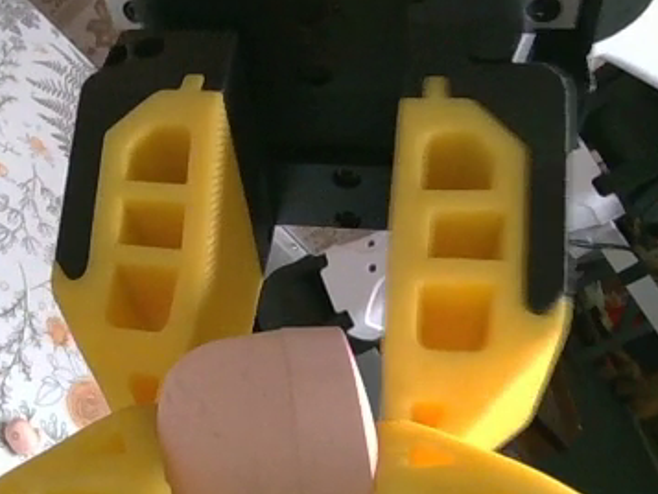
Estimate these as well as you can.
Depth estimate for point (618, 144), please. 44.2cm
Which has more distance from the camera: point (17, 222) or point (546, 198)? point (17, 222)
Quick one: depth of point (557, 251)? 10.6cm
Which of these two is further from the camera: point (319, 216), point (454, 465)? point (319, 216)
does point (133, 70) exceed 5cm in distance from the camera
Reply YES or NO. YES
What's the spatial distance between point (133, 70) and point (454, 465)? 8.4cm
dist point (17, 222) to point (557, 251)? 47.1cm
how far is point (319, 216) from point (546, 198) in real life 7.2cm
